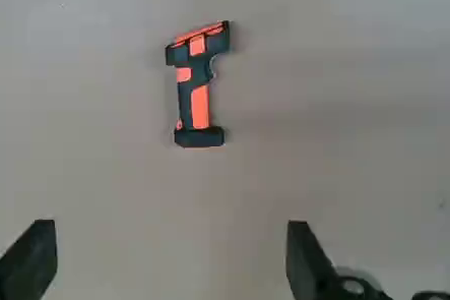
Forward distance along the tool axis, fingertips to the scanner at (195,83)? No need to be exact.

About 0.45 m.

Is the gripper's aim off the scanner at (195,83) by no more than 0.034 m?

Yep.

